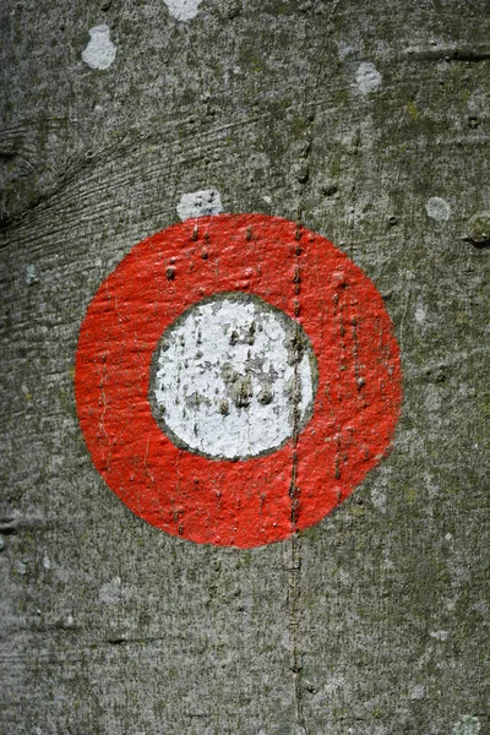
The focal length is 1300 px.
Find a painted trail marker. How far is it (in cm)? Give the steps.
Pixel: (237, 379)
Opposite edges: (192, 540), (281, 219)
Apparent size = √((281 - 192)² + (540 - 219)²) = 333 px
Physical size ≈ 10.3 cm
Distance = focal length × physical size / apparent size = 1300 × 10.3 / 333 = 40.2 cm
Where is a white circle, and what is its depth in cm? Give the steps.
Pixel: (233, 377)
Opposite edges: (159, 424), (304, 333)
Apparent size = √((304 - 159)² + (424 - 333)²) = 171 px
Physical size ≈ 5.3 cm
Distance = focal length × physical size / apparent size = 1300 × 5.3 / 171 = 40.3 cm
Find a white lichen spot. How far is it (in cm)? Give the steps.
Pixel: (99, 48)
Opposite edges: (98, 67), (101, 26)
Apparent size = √((101 - 98)² + (67 - 26)²) = 41 px
Physical size ≈ 1.3 cm
Distance = focal length × physical size / apparent size = 1300 × 1.3 / 41 = 41.2 cm
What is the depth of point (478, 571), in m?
0.39
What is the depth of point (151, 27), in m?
0.41
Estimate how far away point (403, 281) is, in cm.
39.8
